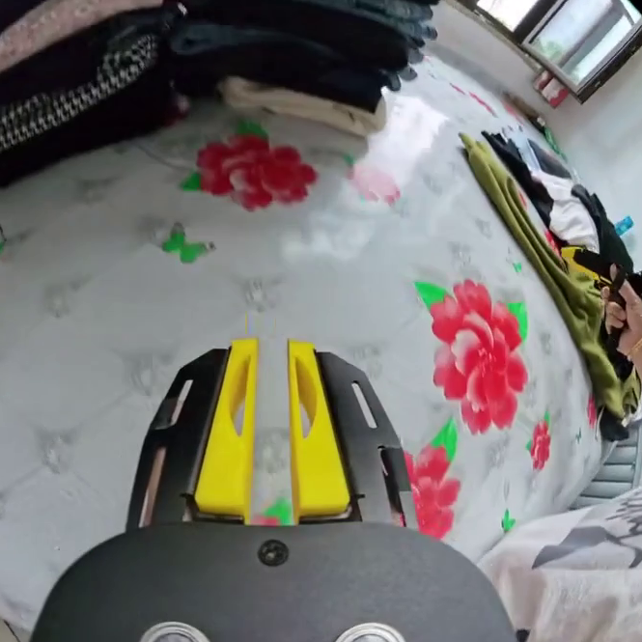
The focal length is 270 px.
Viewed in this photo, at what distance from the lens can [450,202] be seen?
1.667 feet

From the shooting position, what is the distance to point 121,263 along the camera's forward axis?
0.261m

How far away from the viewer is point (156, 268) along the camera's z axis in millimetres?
275

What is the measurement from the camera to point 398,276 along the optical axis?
386 mm

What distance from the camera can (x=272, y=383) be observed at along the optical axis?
281mm

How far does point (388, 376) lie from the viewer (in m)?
0.327

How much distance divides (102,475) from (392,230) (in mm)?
504

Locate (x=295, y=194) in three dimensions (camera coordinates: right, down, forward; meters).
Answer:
(-0.032, -0.185, 0.375)

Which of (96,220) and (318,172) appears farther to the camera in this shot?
(318,172)

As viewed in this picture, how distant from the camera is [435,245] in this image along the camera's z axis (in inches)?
17.39

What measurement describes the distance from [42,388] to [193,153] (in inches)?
15.10

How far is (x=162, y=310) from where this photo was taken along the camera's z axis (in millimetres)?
264

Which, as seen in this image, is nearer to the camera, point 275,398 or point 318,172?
point 275,398

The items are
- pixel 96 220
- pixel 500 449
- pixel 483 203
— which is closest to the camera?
pixel 96 220

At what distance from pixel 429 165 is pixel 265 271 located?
1.557 feet

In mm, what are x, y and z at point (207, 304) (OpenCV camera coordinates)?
(-125, -20, 283)

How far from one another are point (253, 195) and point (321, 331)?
0.696 ft

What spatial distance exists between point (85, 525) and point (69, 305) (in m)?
0.253

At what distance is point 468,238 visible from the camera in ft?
1.597

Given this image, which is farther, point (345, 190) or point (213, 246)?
point (345, 190)

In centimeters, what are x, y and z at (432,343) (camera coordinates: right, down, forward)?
(15.8, 2.9, 36.8)

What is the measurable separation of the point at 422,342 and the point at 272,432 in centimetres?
22.9

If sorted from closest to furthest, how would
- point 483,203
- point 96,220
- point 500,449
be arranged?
point 96,220
point 500,449
point 483,203
